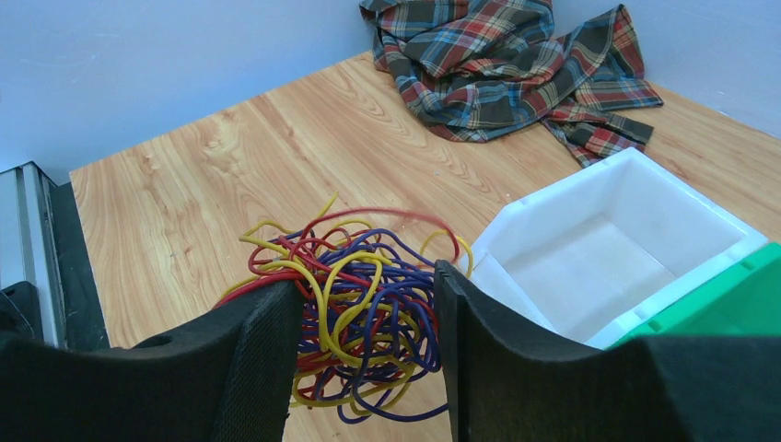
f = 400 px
If you cut the photo in half but wanted to keep the white plastic bin at (603, 246), which half would you keep, right or left?
[A] right
[B] left
-> A
Ignoring the half of the frame that the white plastic bin at (603, 246) is in, which half remains to look at, right or left?
[A] right
[B] left
-> B
